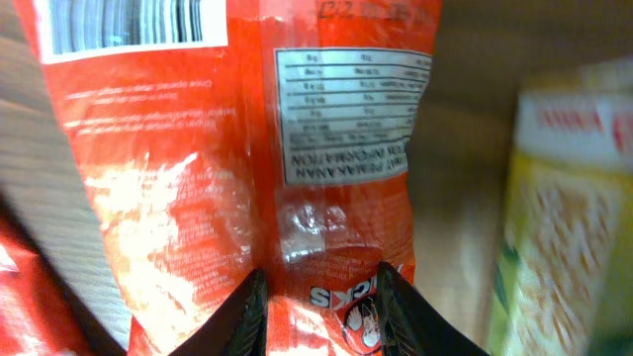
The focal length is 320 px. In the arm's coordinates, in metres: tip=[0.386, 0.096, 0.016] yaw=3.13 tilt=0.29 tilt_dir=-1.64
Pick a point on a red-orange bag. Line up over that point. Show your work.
Red-orange bag: pixel (41, 331)
Spot straight below the gripper: (312, 290)
Gap right in the image: about -0.095 m
Gap up in the image: about -0.022 m
Image right, in the arm's axes = (cos(yaw), sin(yaw)) = (cos(3.13), sin(3.13)) = (-1.000, 0.012)
Image up, in the arm's axes = (-sin(yaw), cos(yaw)) = (-0.012, -1.000)
Move = gap right * image right + gap up * image up = -0.095 * (-1.000, 0.012) + (-0.022) * (-0.012, -1.000) = (0.095, 0.021) m
New position = tip + move = (0.386, 0.096) + (0.095, 0.021) = (0.481, 0.117) m
Length of the move = sqrt(0.095^2 + 0.021^2) = 0.097 m
Lined up already (within 0.02 m)? 0.097 >= 0.02, so no
